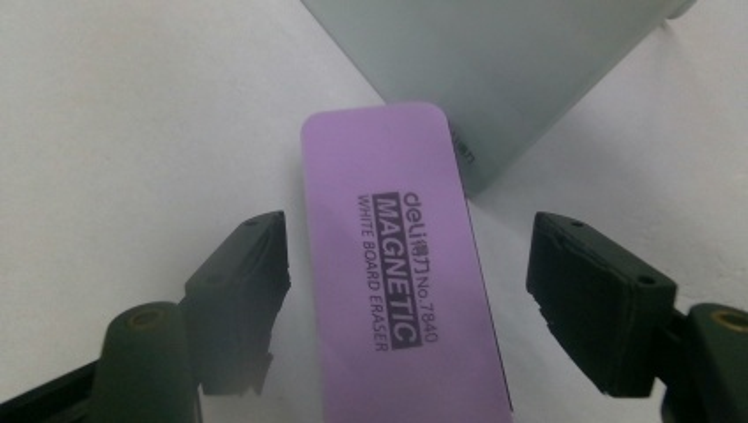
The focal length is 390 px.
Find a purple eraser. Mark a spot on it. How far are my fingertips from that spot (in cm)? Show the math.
Where the fingertips would meet: pixel (403, 233), depth ≈ 11.2 cm
Purple eraser: pixel (408, 351), depth ≈ 10.5 cm
Ahead = object depth - fingertip depth = 10.5 - 11.2 = -0.7 cm
Right of the fingertips ≈ 0.1 cm
Down from the fingertips ≈ 3.2 cm
Straight-line distance = √(ahead² + right² + down²) = √((-0.7)² + 0.1² + 3.2²) = 3.3 cm
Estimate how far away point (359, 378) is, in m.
0.103
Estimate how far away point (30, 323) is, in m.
0.130
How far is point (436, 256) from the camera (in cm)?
11.3
